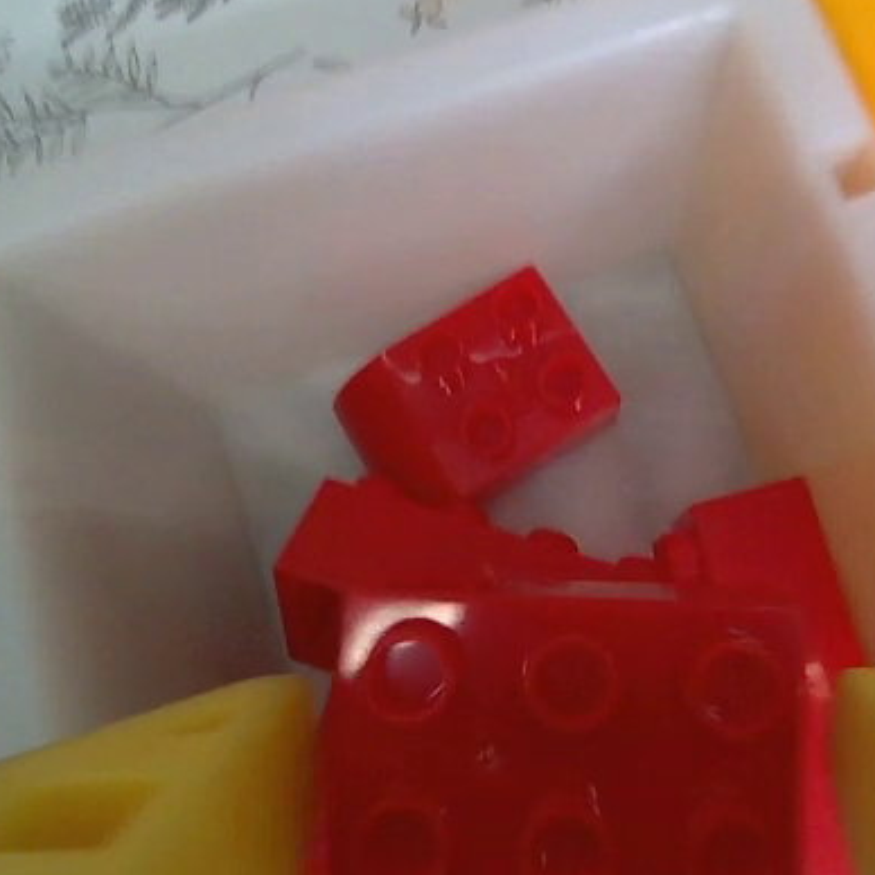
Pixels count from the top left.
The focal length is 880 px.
- Find: distance between gripper tips and the red six-stud lego @ (571, 765).
- 6 millimeters.
